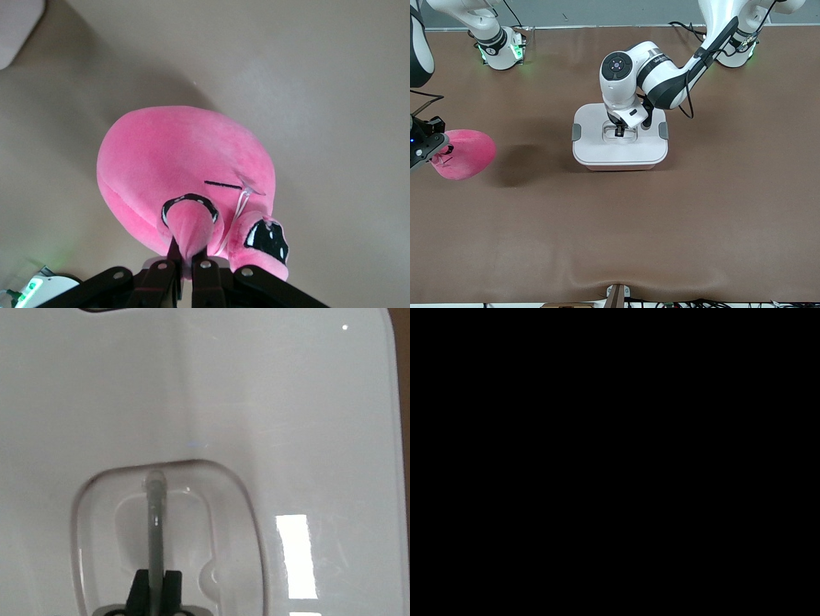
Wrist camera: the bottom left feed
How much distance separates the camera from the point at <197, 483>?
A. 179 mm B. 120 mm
A
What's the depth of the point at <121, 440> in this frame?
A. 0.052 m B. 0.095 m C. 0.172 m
C
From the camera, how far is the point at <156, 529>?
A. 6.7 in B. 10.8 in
A
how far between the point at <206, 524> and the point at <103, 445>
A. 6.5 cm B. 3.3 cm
A
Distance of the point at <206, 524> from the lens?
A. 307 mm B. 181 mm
B
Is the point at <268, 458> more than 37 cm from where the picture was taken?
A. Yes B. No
B
